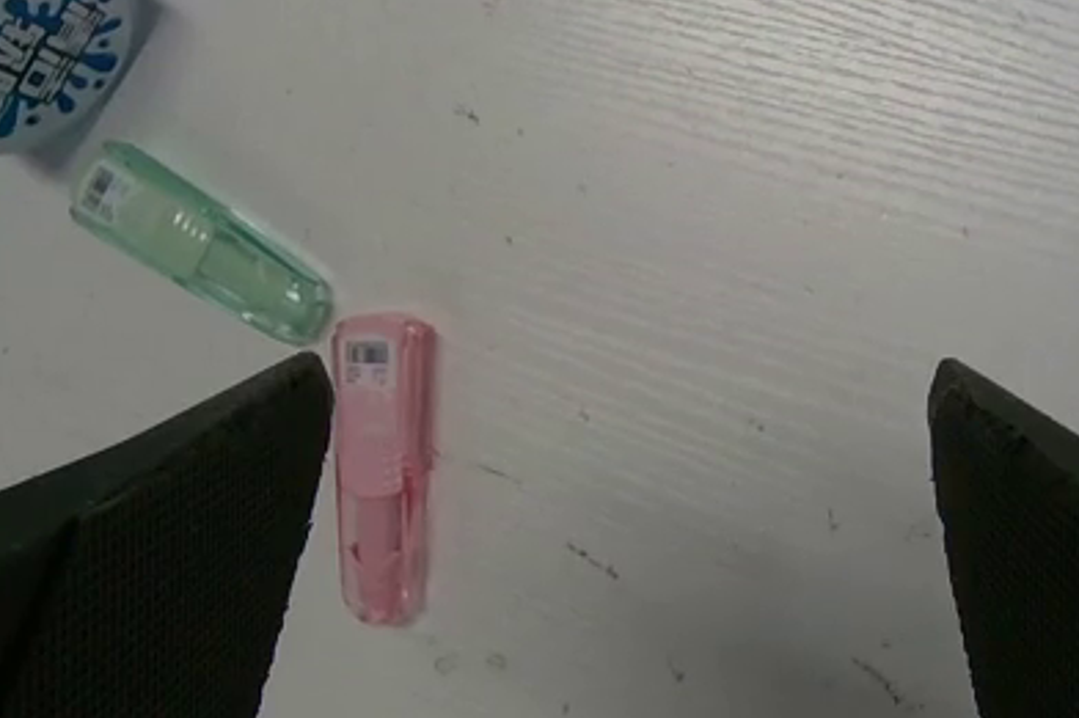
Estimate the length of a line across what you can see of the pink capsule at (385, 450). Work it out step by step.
True size ≈ 8.5 cm
Edges: (385, 314), (385, 625)
Size in pixels = 625 − 314 = 311 px
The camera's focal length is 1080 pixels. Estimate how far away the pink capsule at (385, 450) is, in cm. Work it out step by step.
Depth = focal length × true size / size in pixels = 1080 × 8.5 / 311 = 29.5 cm
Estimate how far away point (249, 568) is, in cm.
12.1
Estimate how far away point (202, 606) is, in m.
0.109
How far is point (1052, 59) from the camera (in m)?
0.264
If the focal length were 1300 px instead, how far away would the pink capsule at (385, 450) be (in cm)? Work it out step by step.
Depth = focal length × true size / size in pixels = 1300 × 8.5 / 311 = 35.5 cm
